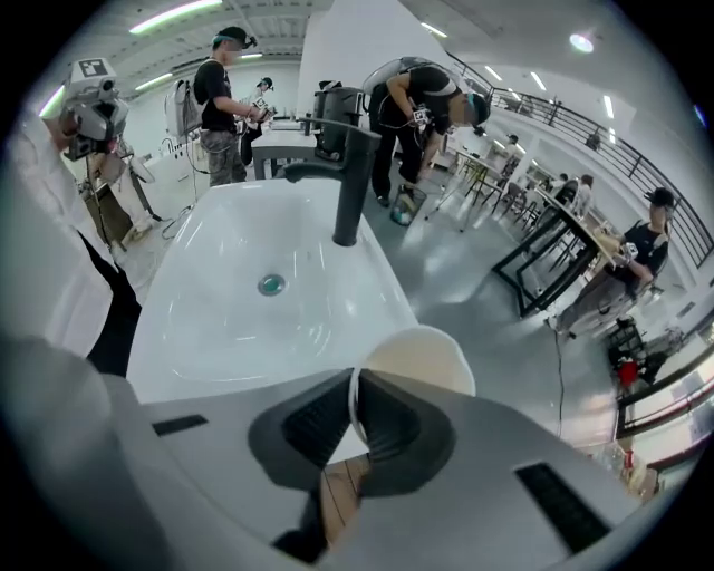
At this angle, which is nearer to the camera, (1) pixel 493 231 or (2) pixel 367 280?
(2) pixel 367 280

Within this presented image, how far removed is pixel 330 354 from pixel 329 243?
0.192 meters

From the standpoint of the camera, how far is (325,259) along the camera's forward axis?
0.275 m

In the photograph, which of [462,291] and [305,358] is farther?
[462,291]

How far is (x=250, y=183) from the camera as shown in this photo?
392mm

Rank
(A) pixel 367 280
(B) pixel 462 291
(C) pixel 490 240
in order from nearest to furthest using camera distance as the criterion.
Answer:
(A) pixel 367 280 < (B) pixel 462 291 < (C) pixel 490 240

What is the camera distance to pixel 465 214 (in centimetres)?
181.8

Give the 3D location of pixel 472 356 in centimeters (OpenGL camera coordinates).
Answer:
(60.5, -38.2, -75.0)

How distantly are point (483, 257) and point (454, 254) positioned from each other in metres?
0.367

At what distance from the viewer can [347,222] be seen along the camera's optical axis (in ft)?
0.865

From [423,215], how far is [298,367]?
1.720 meters

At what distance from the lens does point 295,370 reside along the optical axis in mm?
164

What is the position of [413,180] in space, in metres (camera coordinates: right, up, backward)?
(0.503, 0.944, -1.346)

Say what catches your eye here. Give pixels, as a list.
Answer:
- white cup [420, 356]

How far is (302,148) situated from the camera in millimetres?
835

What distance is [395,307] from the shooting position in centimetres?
22.7

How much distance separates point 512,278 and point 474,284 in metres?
0.491

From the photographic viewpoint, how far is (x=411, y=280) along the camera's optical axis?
0.990 m
